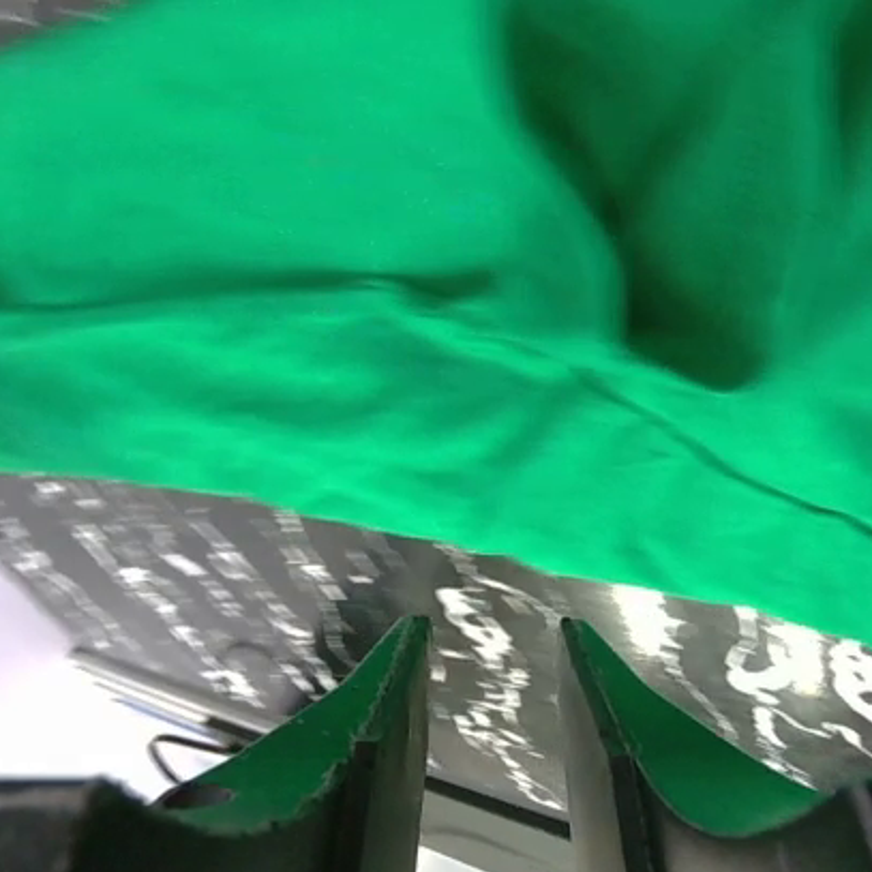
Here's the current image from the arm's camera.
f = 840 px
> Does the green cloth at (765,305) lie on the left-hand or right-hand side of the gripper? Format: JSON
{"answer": "right"}
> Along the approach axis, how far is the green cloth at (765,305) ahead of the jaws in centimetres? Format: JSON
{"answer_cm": 6.7}
